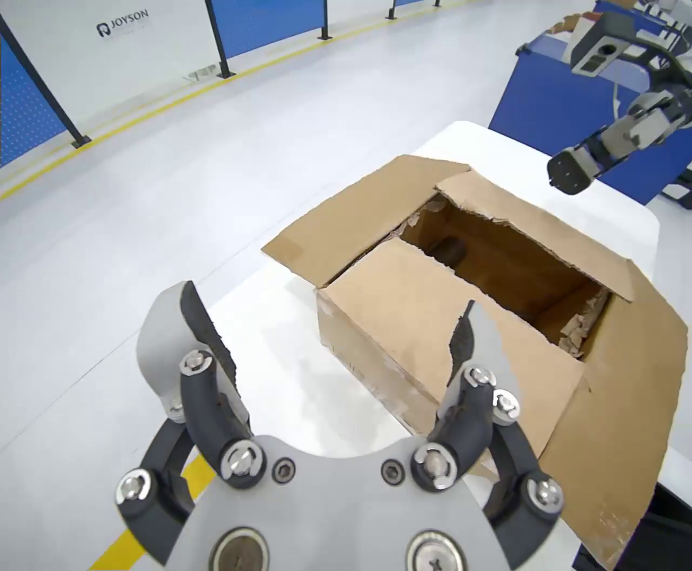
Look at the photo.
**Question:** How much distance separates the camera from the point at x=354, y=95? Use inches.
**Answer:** around 89.1 in

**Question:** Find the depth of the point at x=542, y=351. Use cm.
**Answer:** around 23.3 cm

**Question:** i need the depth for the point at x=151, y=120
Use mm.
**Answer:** around 2046 mm

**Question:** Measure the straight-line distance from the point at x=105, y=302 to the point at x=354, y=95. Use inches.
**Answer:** around 96.7 in

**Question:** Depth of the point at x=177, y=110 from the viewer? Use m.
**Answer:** around 2.132 m

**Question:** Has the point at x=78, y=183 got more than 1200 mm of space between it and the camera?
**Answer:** yes

